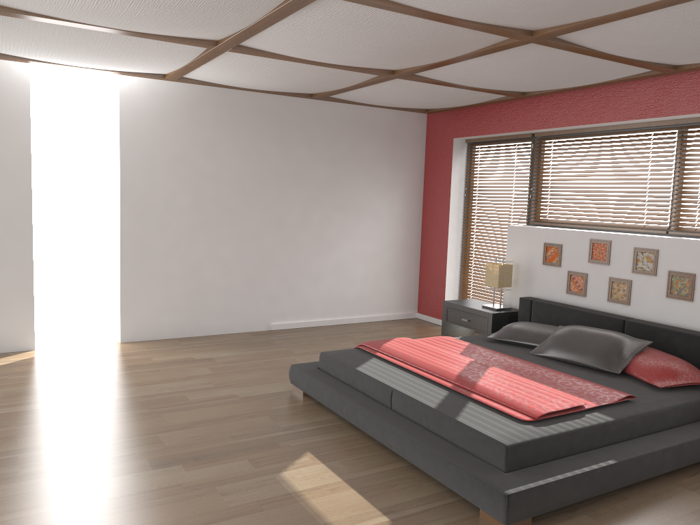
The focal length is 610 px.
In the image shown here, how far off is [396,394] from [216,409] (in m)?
1.25

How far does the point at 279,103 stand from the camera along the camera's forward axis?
613 cm

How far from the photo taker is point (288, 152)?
6241 millimetres

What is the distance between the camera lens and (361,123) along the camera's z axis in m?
6.64

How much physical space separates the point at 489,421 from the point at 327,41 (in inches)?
92.5

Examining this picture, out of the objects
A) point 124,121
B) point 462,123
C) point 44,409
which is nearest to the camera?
point 44,409

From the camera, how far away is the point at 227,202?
5.97 meters

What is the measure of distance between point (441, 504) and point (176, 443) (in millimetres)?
1522

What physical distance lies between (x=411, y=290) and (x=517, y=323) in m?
2.44

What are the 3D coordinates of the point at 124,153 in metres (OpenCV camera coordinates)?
(-2.02, -0.98, 5.44)

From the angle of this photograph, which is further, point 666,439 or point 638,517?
point 666,439

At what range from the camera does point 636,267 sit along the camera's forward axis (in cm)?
469

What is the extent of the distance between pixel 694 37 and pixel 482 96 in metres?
2.38

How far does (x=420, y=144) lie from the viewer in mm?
7063

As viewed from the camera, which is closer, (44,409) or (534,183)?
(44,409)

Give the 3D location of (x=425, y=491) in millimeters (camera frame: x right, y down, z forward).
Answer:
(368, 1114, 2953)

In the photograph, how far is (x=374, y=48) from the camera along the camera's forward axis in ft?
12.2

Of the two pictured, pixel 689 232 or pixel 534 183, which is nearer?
pixel 689 232

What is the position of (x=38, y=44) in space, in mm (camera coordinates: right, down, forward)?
(-2045, -1434, 3980)

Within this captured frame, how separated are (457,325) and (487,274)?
0.70 metres

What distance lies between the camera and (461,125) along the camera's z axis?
6560 millimetres

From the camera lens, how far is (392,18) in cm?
322

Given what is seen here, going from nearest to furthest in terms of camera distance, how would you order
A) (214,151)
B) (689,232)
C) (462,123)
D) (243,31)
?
(243,31) → (689,232) → (214,151) → (462,123)
